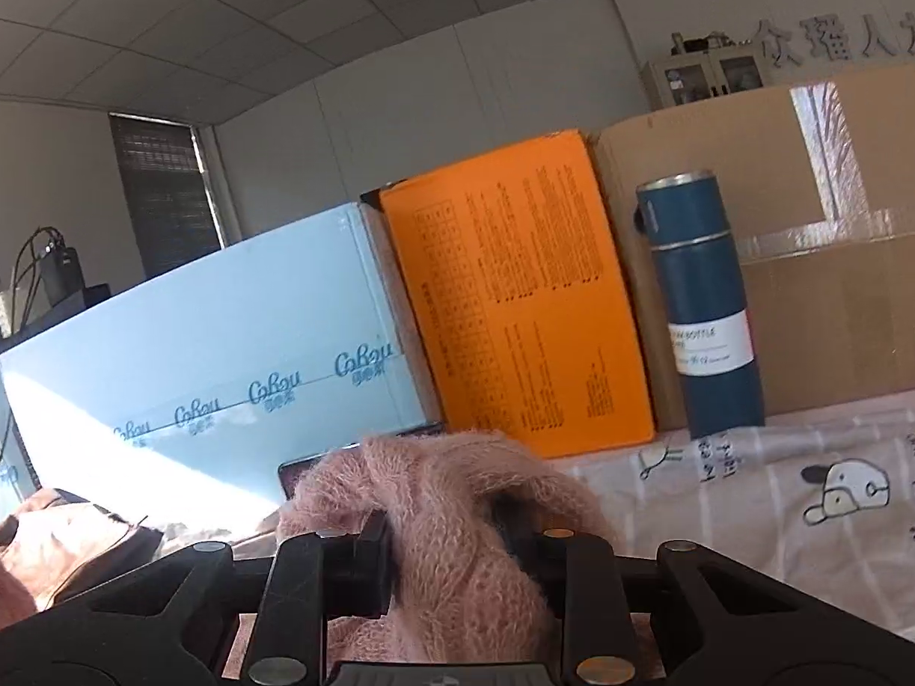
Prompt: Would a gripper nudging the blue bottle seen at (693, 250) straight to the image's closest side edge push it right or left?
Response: right

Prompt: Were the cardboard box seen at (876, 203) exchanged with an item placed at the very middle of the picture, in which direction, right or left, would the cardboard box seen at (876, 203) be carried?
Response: left

